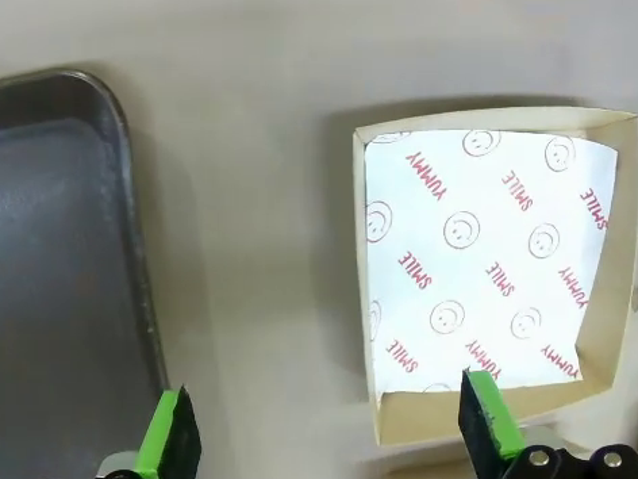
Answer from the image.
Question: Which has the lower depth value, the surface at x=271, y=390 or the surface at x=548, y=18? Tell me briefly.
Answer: The surface at x=548, y=18, it seems.

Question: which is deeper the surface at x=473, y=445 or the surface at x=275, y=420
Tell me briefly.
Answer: the surface at x=275, y=420

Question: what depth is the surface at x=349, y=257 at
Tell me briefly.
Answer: It's 218 mm away.

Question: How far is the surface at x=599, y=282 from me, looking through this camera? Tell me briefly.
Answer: I'd say 230 mm.

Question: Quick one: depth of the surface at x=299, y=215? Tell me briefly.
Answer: Around 211 mm.

